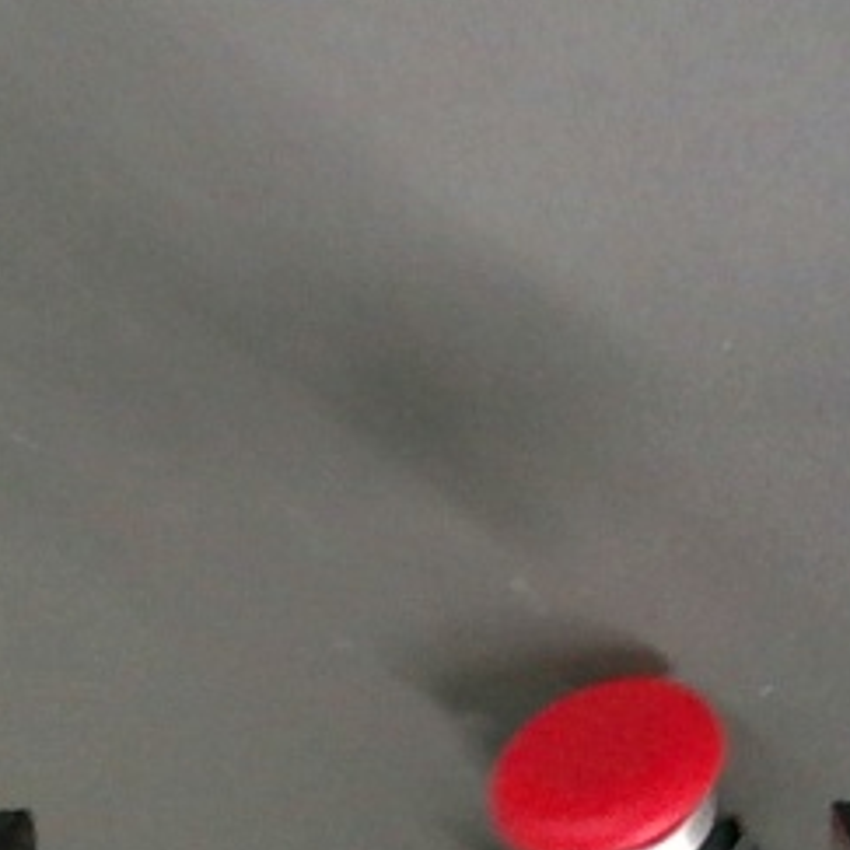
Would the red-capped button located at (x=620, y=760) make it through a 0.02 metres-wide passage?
no
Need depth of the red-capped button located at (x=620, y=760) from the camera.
0.207 metres
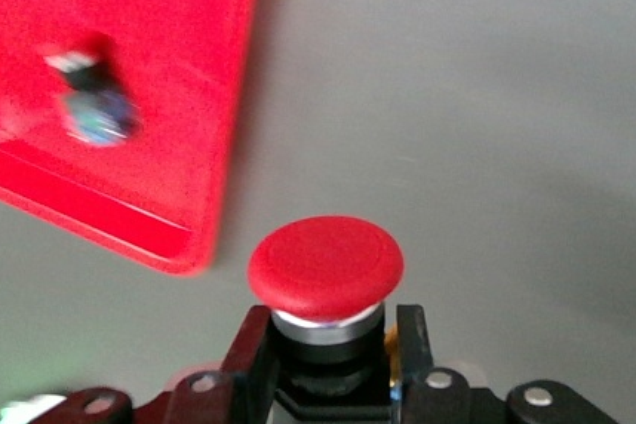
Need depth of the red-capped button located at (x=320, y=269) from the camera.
0.138 metres
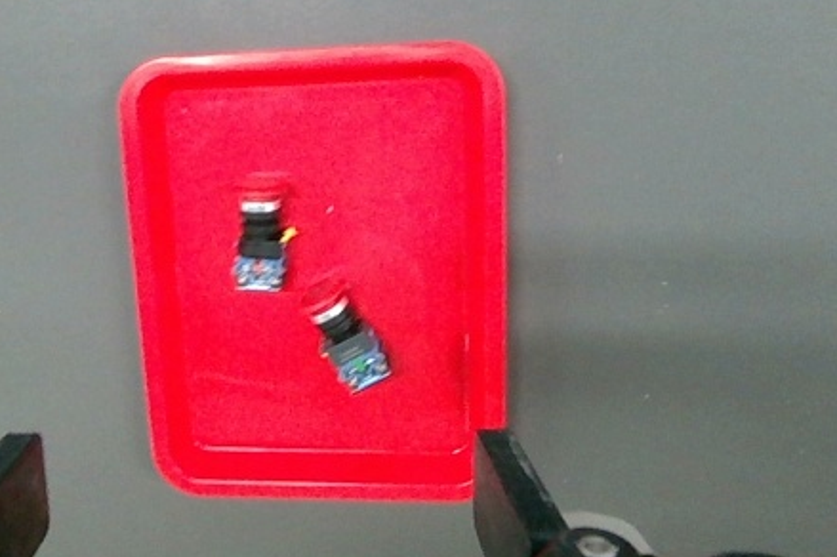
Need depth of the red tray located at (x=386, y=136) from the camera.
0.529 metres
